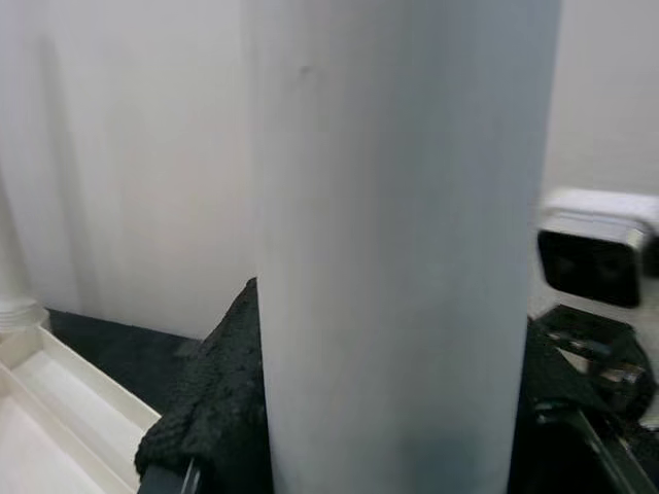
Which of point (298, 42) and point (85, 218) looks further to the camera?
point (85, 218)

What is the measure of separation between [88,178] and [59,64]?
0.143 metres

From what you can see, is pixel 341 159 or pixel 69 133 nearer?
pixel 341 159

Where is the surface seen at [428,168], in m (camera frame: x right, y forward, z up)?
(0.011, 0.050, 0.009)

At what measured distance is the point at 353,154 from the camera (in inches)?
1.99

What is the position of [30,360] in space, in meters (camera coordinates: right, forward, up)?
(-0.348, 0.481, -0.132)

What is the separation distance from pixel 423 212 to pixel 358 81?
0.017 metres

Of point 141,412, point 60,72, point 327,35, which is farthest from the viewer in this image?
point 60,72

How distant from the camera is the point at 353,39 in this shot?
0.155ft

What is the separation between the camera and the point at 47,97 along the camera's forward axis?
539 mm

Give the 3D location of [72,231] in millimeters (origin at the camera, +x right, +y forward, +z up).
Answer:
(-363, 583, 21)

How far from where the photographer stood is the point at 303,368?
0.183 ft

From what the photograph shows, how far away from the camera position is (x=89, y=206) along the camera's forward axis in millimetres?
570

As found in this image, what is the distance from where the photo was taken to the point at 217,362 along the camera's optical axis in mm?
65

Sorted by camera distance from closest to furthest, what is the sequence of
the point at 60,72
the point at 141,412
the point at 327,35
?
the point at 327,35, the point at 141,412, the point at 60,72

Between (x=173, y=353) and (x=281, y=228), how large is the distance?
1.859 feet

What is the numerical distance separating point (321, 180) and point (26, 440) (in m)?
0.482

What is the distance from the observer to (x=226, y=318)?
0.254ft

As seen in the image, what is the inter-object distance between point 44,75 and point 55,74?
0.61 inches

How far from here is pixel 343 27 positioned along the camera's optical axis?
47 millimetres

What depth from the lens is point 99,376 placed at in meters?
0.429

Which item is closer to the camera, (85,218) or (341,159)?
(341,159)
